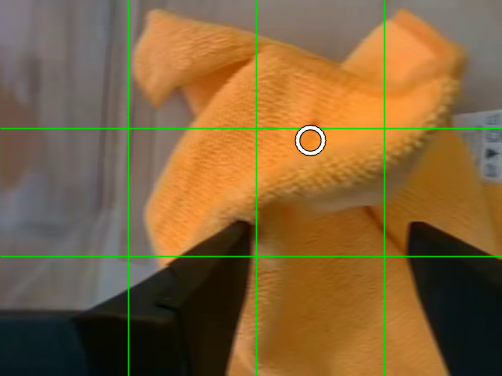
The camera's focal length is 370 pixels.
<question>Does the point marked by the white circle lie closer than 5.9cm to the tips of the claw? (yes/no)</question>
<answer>Yes</answer>
